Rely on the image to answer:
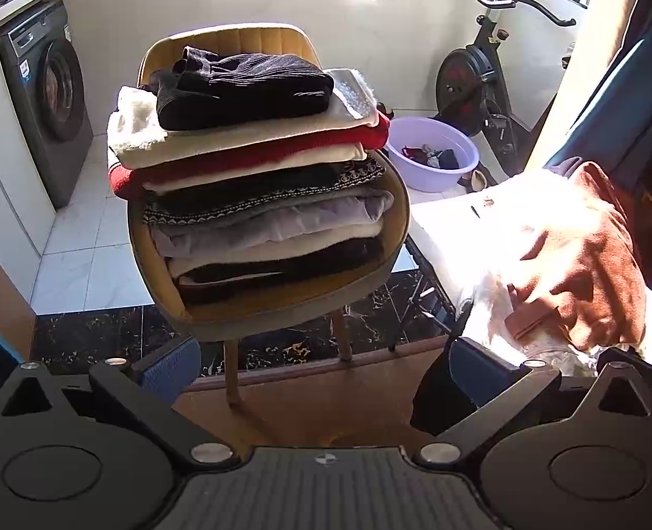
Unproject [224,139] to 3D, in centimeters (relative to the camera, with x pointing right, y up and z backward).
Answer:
(-12.2, 15.0, -44.1)

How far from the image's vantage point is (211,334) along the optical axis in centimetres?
53.8

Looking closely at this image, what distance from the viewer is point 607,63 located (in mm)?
492

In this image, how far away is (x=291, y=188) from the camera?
0.512 m

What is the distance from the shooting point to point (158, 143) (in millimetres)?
422

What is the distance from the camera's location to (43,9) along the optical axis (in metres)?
0.747

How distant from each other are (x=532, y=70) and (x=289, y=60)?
4.777 ft

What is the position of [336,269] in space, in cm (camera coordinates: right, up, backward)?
(1.6, -0.8, -59.0)

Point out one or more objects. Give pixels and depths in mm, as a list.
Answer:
- exercise bike (480, 76): 1175 mm
- purple basin (433, 153): 1364 mm
- yellow chair (228, 39): 571 mm
- washing machine (43, 98): 829 mm

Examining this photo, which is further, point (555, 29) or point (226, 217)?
point (555, 29)

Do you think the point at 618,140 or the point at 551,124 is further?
the point at 551,124

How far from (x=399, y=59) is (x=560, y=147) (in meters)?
1.220

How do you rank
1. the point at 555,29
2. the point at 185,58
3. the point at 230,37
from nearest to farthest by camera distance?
the point at 185,58
the point at 230,37
the point at 555,29

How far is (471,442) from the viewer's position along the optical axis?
2.51 inches

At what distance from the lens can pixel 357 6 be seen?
1.365 meters

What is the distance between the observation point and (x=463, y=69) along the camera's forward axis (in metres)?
1.277

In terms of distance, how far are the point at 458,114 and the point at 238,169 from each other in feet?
3.896

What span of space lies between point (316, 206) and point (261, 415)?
46.0 cm
